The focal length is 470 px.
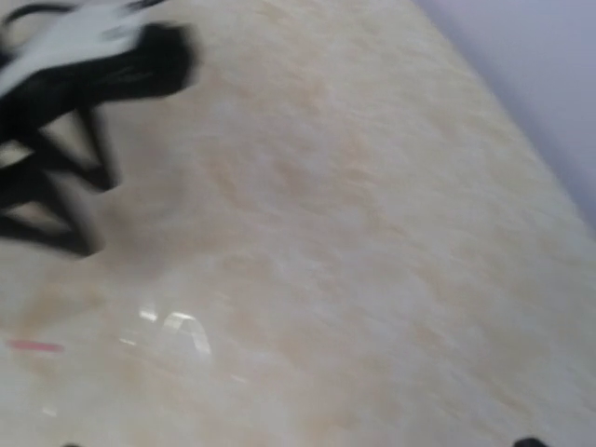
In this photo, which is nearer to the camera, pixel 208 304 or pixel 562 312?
pixel 208 304

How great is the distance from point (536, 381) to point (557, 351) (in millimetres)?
38

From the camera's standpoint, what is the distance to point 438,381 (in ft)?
1.12

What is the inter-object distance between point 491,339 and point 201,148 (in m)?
0.28

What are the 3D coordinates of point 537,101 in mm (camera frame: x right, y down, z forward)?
(268, -134, 478)

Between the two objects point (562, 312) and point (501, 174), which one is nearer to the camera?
point (562, 312)

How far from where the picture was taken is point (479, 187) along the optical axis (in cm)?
43.5

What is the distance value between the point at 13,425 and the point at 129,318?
10.4 cm

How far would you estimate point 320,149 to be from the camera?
1.347 feet

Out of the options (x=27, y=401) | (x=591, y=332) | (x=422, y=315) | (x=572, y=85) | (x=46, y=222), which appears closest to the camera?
(x=27, y=401)

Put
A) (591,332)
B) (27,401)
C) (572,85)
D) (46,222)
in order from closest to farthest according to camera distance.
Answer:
(27,401) < (46,222) < (591,332) < (572,85)

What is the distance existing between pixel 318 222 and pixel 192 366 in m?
0.15

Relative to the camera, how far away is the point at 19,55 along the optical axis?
20.6 cm

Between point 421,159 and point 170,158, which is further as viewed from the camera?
point 421,159

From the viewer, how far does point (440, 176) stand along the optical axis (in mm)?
430

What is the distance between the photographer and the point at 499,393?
1.145 ft

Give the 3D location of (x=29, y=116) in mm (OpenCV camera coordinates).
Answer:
(-123, -50, 202)

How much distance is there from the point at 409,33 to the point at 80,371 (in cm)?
47.5

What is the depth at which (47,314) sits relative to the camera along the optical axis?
0.977 ft

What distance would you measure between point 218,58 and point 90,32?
0.25m

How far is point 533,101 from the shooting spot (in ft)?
1.58

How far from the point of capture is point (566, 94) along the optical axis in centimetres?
44.5

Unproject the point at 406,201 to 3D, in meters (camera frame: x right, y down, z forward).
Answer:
(0.098, -0.019, 0.407)
